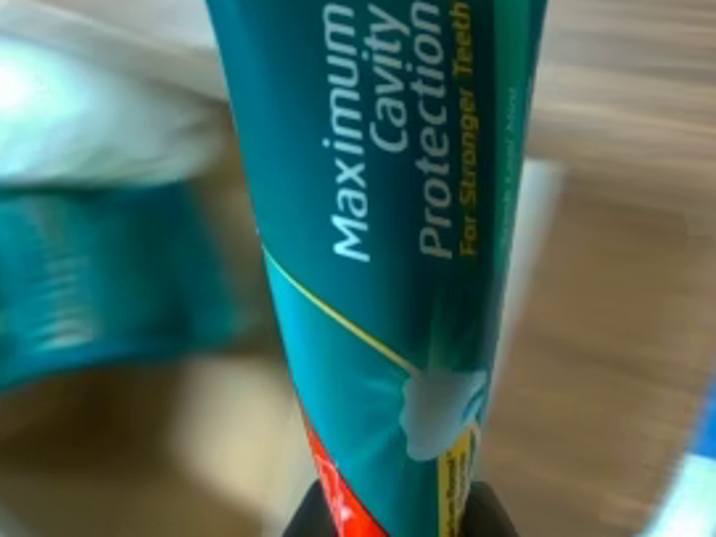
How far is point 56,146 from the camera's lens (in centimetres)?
29.7

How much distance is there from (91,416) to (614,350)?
249 mm

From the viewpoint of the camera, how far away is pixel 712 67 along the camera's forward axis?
26.6 centimetres

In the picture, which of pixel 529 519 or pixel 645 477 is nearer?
pixel 645 477

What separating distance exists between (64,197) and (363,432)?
11.11 inches

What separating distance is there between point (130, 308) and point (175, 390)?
0.255 ft

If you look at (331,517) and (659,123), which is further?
(659,123)

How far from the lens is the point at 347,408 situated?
7.2cm

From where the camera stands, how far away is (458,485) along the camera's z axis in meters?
0.075

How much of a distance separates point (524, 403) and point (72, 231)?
0.177 metres

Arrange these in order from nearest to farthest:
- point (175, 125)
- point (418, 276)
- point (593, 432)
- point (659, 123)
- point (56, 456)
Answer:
point (418, 276) < point (659, 123) < point (593, 432) < point (175, 125) < point (56, 456)

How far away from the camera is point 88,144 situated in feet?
0.998

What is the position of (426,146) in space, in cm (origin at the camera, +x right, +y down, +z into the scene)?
(0.5, -0.9, 6.6)

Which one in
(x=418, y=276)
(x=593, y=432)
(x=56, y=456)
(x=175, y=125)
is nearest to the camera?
(x=418, y=276)

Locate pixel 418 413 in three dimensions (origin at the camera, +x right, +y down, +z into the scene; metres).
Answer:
(0.005, 0.012, 0.072)

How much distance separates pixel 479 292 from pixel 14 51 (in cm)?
23.9

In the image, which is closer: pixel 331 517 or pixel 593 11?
pixel 331 517

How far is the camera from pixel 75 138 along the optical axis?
298 mm

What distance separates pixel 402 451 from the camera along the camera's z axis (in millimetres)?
72

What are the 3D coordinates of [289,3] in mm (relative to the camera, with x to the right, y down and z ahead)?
(-5, -20, 64)

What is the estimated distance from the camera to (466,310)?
7.0 cm

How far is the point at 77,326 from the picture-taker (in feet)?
1.044

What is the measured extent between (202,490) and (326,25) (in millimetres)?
354
